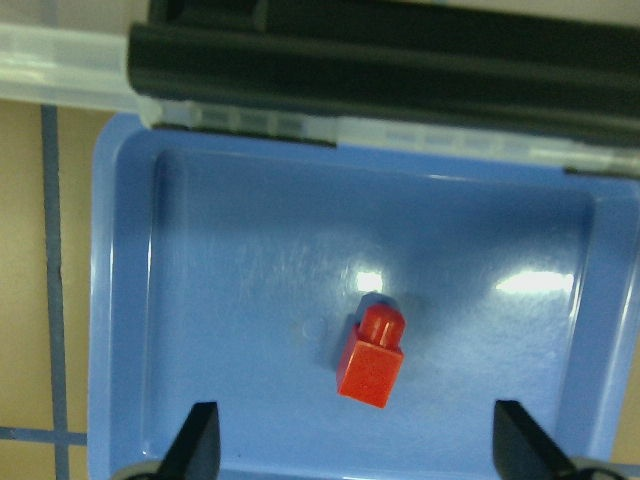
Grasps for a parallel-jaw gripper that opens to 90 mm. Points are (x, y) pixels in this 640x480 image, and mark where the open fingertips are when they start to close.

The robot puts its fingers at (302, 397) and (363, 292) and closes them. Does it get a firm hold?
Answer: No

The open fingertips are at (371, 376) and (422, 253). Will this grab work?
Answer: No

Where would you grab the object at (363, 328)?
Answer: [[332, 332], [411, 358]]

